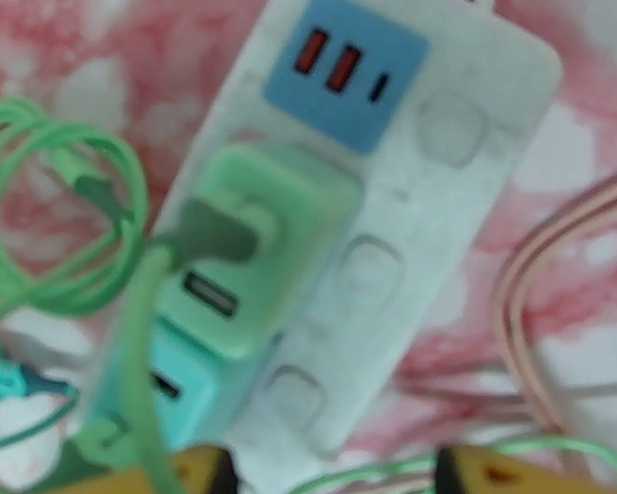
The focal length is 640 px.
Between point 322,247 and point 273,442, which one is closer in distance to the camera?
point 322,247

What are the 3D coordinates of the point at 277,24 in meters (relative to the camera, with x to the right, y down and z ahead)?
(-0.008, -0.058, 0.159)

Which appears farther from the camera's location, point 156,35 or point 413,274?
point 156,35

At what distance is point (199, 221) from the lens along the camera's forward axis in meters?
0.121

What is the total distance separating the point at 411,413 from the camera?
0.638 feet

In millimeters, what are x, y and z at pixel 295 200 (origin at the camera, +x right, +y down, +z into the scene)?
(-2, -9, 118)

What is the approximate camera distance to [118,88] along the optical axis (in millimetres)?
208

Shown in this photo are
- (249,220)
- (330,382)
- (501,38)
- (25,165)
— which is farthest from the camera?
(25,165)

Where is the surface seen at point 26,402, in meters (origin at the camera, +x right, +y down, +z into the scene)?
(-0.119, 0.068, 0.240)

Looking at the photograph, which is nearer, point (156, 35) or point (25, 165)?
point (156, 35)

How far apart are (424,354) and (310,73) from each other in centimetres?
9.2

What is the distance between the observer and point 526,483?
7.6 cm

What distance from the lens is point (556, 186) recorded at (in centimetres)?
17.3

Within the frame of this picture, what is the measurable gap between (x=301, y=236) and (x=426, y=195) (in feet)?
0.157

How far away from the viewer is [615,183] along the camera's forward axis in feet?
0.548

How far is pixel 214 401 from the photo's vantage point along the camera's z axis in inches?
5.16

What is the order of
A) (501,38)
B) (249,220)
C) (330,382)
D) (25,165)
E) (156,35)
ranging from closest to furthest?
(249,220), (501,38), (330,382), (156,35), (25,165)

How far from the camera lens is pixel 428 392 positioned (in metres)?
0.192

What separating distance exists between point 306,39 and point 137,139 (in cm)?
7.9

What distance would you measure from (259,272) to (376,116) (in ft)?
0.186

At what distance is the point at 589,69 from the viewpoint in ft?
0.542

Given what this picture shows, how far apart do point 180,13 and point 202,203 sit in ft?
0.347

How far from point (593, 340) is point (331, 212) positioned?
104mm
